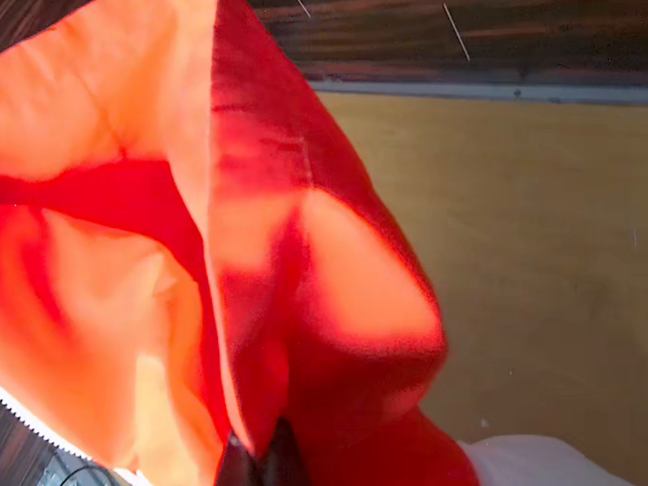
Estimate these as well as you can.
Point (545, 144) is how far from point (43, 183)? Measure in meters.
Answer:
0.622 meters
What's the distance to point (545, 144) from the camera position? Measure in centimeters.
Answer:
64.7 centimeters
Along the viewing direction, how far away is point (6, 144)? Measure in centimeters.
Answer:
15.6 centimeters
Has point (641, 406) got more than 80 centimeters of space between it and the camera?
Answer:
Nope
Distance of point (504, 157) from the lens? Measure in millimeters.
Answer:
666 millimeters
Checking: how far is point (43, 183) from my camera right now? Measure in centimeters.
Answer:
17.1 centimeters
